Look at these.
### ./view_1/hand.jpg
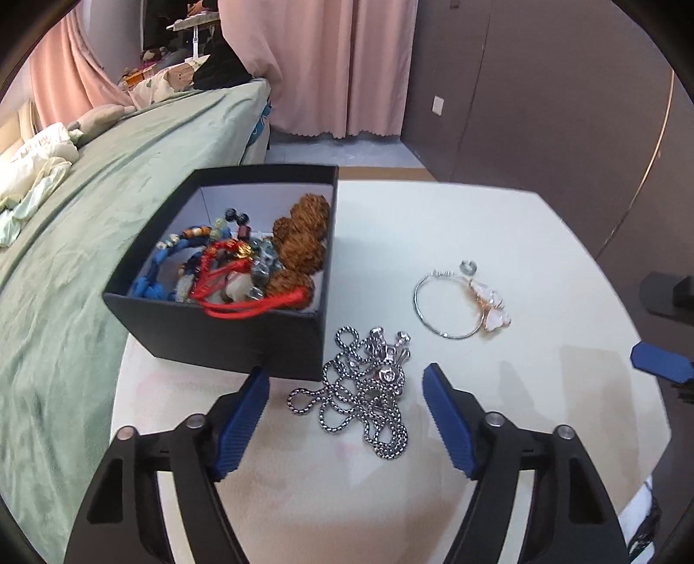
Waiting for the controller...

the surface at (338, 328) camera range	14.9 cm
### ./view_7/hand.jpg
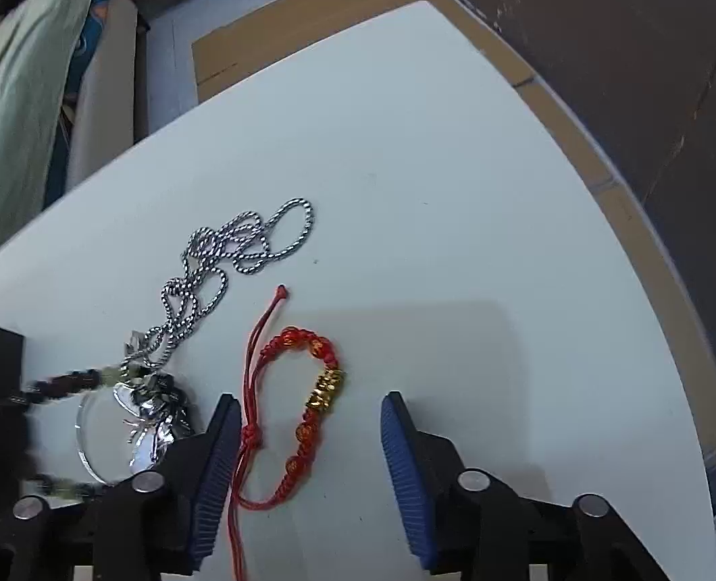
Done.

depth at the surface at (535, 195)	13.9 cm
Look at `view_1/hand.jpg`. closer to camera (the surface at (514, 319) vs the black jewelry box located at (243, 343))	The black jewelry box located at (243, 343)
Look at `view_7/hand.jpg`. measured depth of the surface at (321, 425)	13.5 cm
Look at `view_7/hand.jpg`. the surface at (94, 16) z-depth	71.5 cm
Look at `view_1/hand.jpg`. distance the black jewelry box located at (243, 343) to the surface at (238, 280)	3.3 cm
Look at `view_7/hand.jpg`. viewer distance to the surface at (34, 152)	43.2 cm
